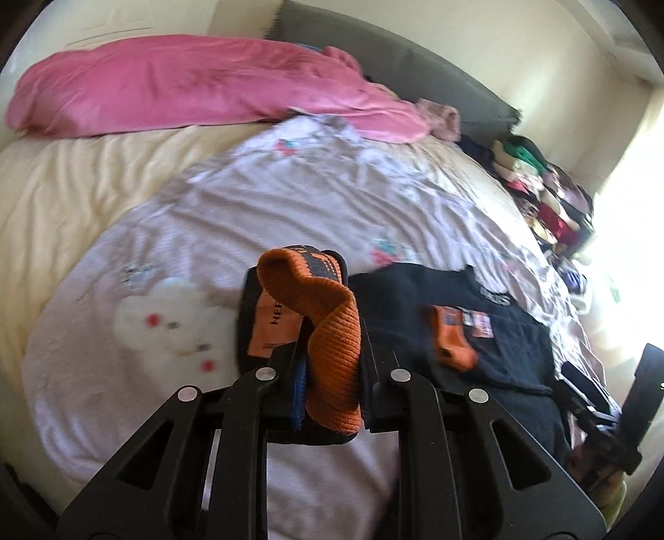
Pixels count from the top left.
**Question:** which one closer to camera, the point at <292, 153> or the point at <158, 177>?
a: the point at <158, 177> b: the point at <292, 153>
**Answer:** a

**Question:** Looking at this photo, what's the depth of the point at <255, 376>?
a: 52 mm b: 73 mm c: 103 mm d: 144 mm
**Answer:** b

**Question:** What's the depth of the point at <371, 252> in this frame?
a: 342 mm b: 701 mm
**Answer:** a

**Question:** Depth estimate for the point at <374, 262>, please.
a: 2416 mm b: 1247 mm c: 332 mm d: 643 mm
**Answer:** c

